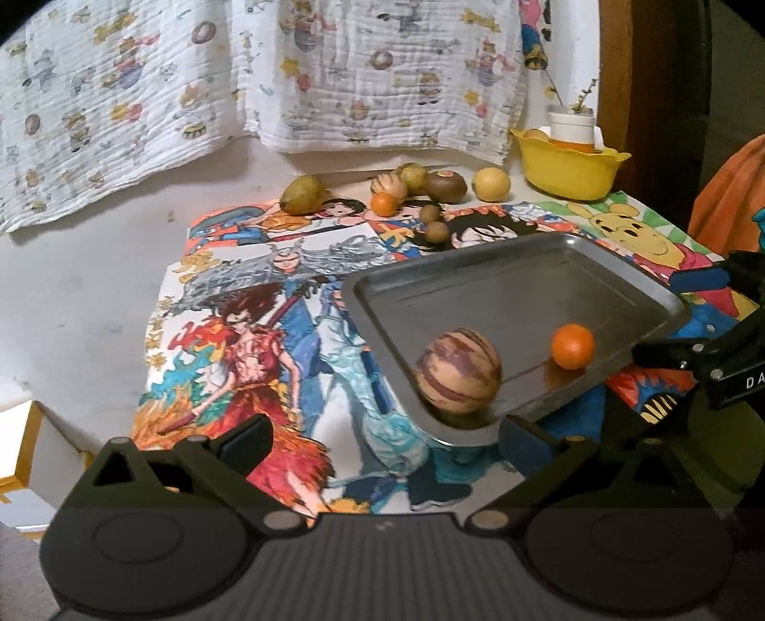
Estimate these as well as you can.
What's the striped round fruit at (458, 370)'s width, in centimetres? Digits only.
4.9
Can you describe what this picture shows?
A gripper faces a table covered with colourful cartoon pictures, where a metal tray holds a striped round fruit and a small orange one, with more fruit and a basin behind it.
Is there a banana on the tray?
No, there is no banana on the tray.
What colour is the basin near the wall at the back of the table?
Yellow
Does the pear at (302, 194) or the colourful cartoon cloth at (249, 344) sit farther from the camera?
pear
